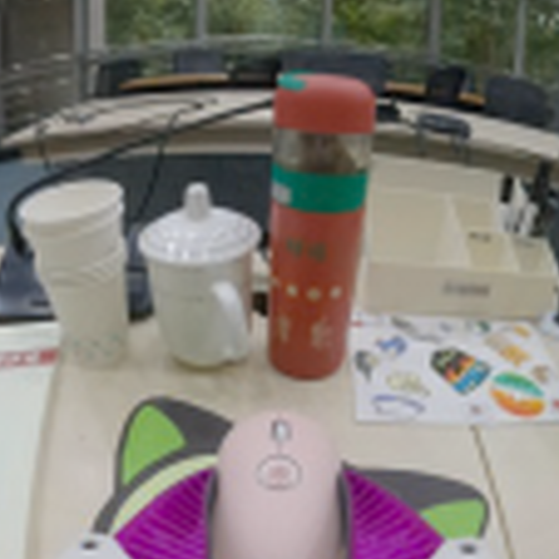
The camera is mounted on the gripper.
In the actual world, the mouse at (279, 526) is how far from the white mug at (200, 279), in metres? approximately 0.189 m
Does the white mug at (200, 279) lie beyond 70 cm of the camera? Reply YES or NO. NO
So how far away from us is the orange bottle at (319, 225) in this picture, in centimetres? approximately 27.2 cm
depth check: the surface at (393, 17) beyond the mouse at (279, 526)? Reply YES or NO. YES
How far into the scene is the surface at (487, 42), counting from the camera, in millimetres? approximately 4179 mm
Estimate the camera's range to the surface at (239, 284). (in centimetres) approximately 30.5 cm
